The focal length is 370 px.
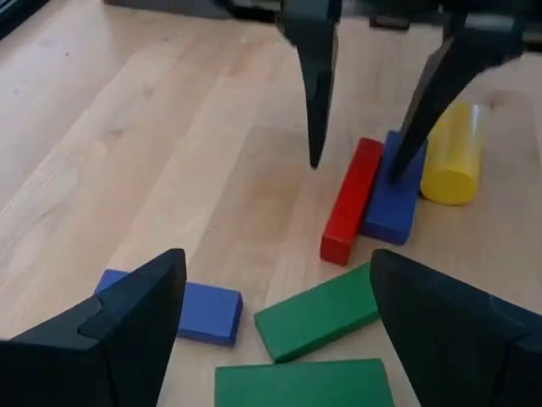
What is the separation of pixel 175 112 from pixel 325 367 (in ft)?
0.700

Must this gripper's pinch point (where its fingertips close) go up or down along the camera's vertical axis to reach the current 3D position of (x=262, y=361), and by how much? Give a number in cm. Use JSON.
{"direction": "down", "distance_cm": 5.5}

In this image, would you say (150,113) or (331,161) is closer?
(331,161)

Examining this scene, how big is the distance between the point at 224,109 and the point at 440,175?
0.161 m

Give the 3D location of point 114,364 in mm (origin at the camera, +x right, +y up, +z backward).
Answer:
(-27, -28, -61)

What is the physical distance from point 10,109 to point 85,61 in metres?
0.080

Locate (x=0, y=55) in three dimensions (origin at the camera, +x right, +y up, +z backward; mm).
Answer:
(-270, 147, -344)

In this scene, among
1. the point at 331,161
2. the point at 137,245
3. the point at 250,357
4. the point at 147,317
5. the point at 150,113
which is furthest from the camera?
the point at 150,113

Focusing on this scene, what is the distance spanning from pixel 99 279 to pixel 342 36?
0.290 metres

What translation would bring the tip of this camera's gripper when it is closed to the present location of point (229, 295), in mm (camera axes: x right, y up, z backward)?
(-22, -25, -71)

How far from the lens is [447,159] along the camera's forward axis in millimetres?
213

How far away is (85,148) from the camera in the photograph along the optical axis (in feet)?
0.862

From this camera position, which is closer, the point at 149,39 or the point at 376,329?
the point at 376,329

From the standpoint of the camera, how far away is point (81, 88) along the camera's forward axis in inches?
12.07

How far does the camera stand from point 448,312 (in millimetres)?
74

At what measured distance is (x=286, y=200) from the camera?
0.755 feet

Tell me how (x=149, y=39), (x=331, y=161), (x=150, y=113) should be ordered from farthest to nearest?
1. (x=149, y=39)
2. (x=150, y=113)
3. (x=331, y=161)

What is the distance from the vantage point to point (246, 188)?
237 mm

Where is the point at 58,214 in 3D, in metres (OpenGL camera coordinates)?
(-0.139, -0.007, -0.228)

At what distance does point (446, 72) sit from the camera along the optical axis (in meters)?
0.172

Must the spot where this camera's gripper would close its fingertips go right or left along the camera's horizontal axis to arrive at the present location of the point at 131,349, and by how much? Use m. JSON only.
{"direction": "left", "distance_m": 0.028}

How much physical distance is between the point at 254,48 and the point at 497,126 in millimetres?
204

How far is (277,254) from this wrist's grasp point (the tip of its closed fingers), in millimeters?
98

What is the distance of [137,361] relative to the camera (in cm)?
7.1

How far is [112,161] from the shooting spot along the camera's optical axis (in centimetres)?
25.5

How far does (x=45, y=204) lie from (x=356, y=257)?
0.202 metres
